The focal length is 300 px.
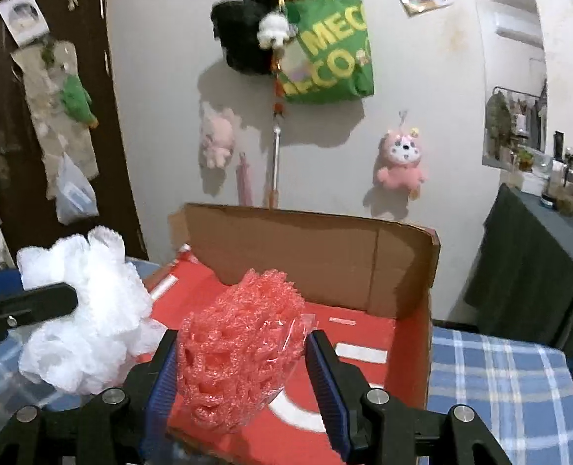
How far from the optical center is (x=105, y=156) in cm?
140.1

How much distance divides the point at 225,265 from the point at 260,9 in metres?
0.912

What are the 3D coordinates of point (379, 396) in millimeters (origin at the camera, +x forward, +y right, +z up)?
(73, 28, -44)

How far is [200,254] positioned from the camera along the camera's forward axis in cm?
47.3

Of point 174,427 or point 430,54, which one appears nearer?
point 174,427

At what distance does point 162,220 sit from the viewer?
5.426 ft

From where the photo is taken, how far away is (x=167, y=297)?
15.89 inches

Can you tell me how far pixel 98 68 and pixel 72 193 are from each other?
737 mm

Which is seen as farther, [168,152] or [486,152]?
[168,152]

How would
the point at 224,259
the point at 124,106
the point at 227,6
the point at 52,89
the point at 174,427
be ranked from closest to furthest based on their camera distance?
the point at 174,427
the point at 224,259
the point at 227,6
the point at 52,89
the point at 124,106

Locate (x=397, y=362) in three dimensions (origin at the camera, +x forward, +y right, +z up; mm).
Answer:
(322, 137, -150)

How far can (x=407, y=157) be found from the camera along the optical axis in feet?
3.299

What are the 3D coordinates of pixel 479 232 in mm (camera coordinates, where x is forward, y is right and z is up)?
(1089, 815, 19)

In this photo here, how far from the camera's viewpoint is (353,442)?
0.060 meters

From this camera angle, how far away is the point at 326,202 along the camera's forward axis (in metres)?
1.288

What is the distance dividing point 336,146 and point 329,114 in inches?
5.10

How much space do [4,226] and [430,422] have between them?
4.789 feet

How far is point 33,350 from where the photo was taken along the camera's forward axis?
0.349 feet

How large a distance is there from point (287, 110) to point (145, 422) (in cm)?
123.9

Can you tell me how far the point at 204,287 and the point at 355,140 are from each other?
2.992 ft

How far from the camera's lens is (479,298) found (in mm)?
1056

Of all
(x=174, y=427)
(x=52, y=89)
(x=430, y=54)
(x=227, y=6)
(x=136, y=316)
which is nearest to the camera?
(x=136, y=316)
